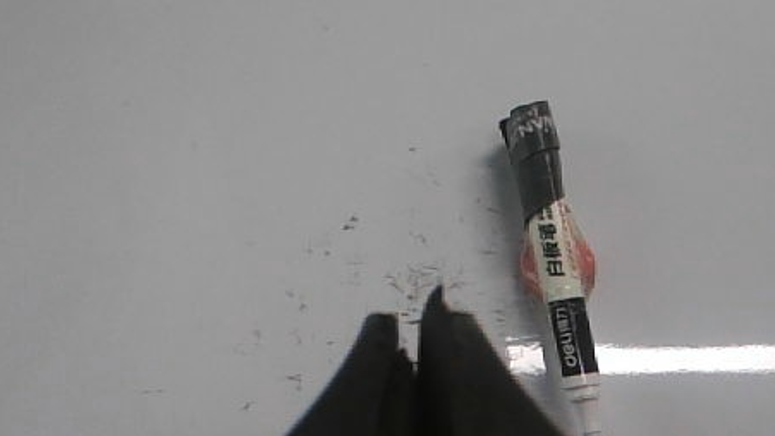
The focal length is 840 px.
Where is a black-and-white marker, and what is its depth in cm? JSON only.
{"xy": [559, 282], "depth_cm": 31.7}
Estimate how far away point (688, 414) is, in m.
0.33
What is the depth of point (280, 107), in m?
0.37
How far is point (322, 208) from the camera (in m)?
0.35
